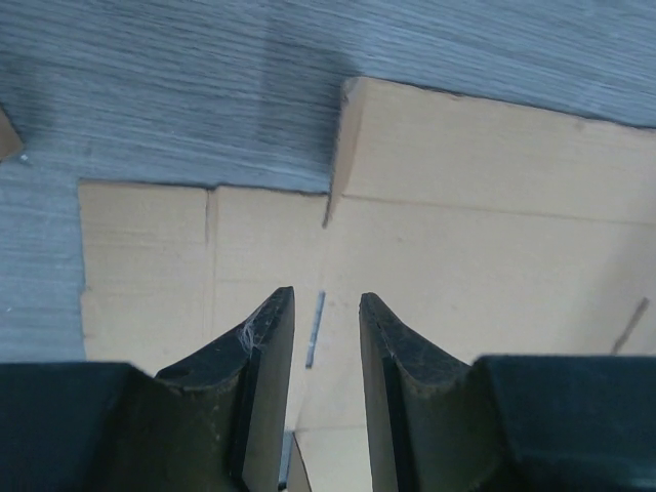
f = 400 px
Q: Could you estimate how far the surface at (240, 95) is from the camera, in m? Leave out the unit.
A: 0.181
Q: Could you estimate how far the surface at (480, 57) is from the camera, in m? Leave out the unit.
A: 0.195
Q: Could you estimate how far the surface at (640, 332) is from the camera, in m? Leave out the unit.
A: 0.321
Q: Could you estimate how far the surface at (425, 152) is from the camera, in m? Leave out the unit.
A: 0.211
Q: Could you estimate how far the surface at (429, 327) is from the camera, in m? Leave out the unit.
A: 0.269
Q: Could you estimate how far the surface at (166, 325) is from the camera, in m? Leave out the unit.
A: 0.227
